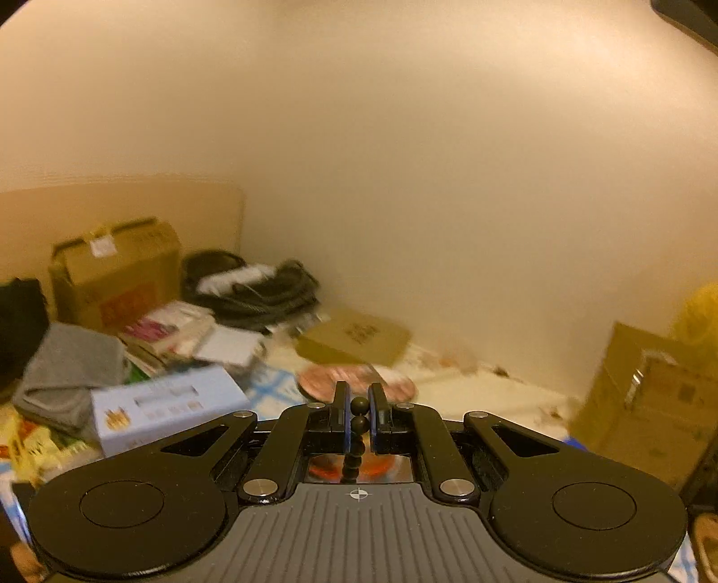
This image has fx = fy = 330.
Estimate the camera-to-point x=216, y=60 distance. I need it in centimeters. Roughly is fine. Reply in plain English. Approximately 100 cm.
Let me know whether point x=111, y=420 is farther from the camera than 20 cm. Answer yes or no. Yes
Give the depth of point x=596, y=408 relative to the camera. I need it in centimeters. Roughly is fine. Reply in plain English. 77 cm.
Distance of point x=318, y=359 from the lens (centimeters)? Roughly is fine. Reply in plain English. I'd say 107 cm.
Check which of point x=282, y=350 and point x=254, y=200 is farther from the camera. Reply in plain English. I think point x=254, y=200.
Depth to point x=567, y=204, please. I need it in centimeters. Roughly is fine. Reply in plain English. Looks like 97 cm.
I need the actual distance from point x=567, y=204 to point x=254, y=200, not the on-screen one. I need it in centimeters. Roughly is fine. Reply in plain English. Around 131 cm, point to point.
